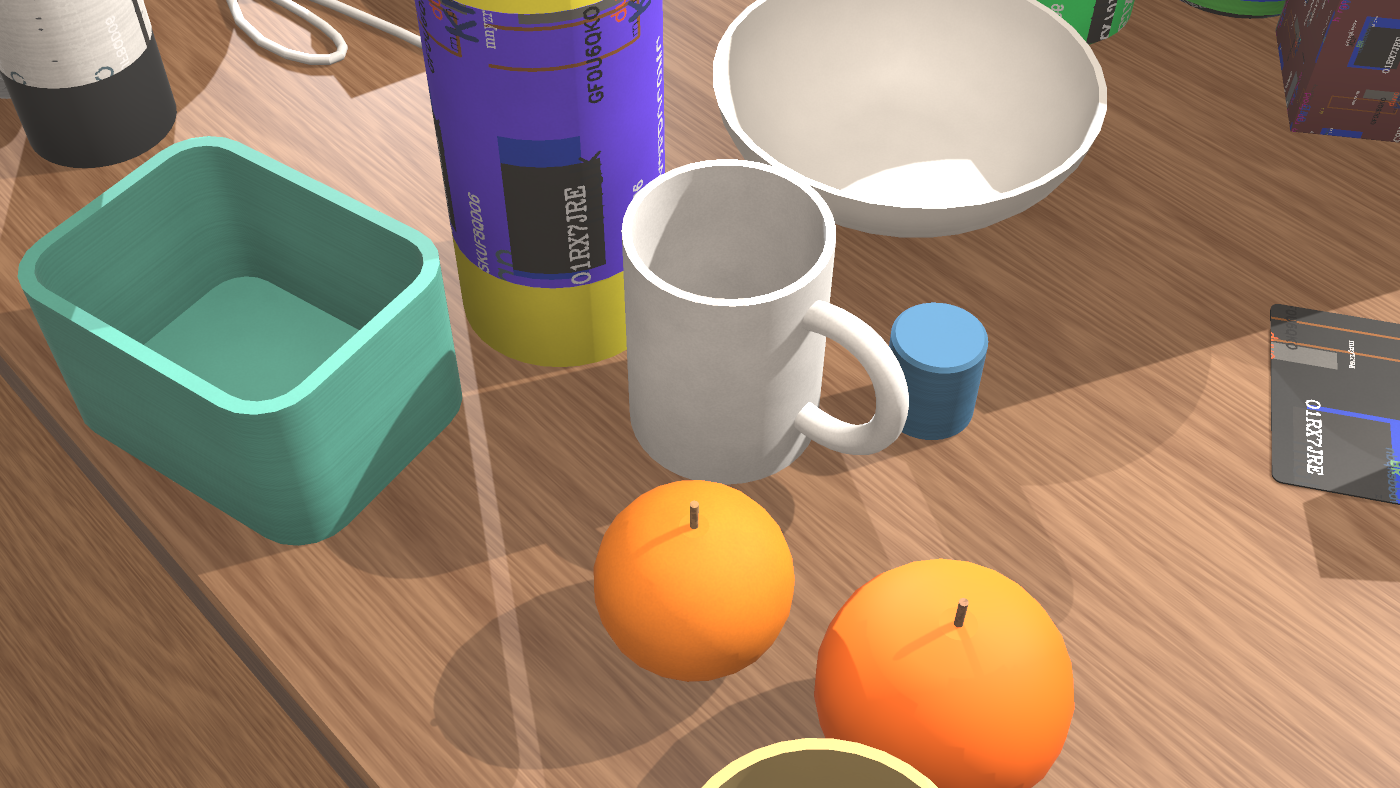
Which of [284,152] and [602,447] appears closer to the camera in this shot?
[602,447]

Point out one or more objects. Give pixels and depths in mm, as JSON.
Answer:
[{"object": "mug", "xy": [742, 354], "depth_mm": 465}, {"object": "bowl", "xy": [912, 106], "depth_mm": 639}]

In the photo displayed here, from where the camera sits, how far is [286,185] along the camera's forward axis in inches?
20.33

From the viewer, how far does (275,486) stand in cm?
47.2

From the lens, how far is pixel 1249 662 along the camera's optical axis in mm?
470

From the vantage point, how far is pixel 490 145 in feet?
1.556

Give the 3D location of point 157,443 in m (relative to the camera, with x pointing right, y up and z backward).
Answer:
(-0.177, -0.016, -0.498)

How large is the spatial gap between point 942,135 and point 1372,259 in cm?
17.2

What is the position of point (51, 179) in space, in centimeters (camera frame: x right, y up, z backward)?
(-25.9, 8.6, -61.2)

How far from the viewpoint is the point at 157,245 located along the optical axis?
0.533 m

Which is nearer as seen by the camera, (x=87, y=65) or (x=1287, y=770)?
(x=1287, y=770)

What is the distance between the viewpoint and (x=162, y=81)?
2.036 ft

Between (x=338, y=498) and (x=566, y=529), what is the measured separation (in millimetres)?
74

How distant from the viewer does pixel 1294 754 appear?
44.9 centimetres

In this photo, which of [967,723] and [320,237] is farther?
[320,237]

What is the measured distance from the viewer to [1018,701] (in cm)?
39.4

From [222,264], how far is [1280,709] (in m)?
0.393

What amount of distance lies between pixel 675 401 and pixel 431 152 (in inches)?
7.79
